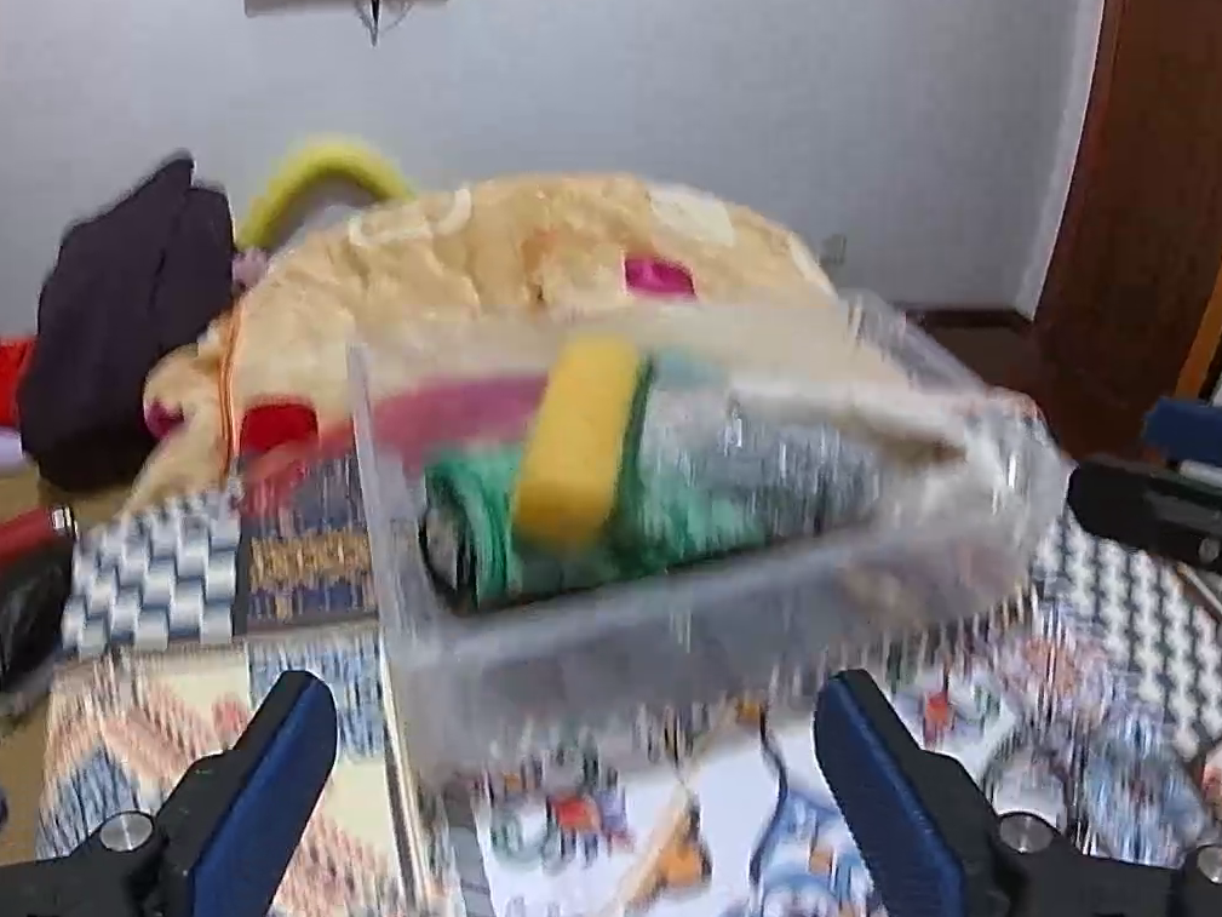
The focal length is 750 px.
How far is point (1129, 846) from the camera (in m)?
0.194
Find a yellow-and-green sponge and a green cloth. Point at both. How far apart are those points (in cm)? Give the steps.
Yellow-and-green sponge: pixel (581, 442), depth ≈ 20.2 cm
Green cloth: pixel (482, 489), depth ≈ 21.5 cm
Difference across the image ≈ 3.1 cm
Depth difference = 21.5 - 20.2 = 1.3 cm
Distance = sqrt(difference across the image^2 + depth difference^2) = sqrt(3.1^2 + 1.3^2) = 3.4 cm
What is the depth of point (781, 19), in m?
1.445
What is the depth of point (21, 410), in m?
0.654
